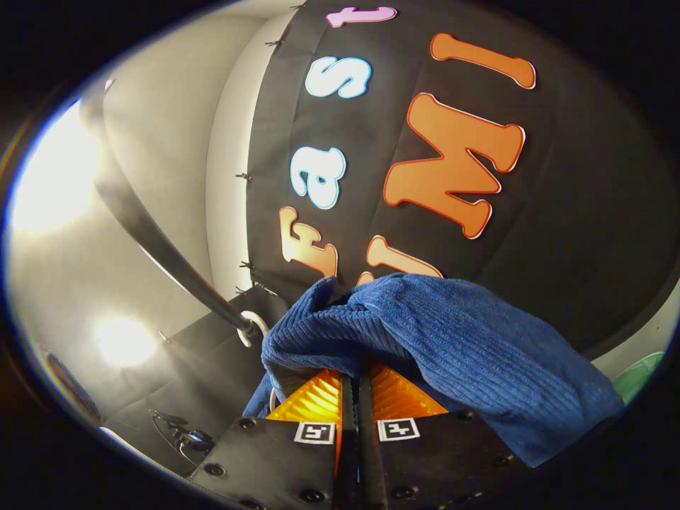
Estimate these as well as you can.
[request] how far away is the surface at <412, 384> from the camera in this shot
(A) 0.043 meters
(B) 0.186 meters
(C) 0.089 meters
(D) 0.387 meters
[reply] C
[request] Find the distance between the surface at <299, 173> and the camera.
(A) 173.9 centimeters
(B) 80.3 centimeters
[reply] B
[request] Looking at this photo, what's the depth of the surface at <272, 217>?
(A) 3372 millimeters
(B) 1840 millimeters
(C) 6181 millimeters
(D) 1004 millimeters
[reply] D
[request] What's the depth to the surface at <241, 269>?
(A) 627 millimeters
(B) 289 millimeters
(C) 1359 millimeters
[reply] C
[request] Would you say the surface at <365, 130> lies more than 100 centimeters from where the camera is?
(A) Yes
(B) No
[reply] B
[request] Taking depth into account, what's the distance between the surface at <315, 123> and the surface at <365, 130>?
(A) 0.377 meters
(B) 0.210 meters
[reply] B
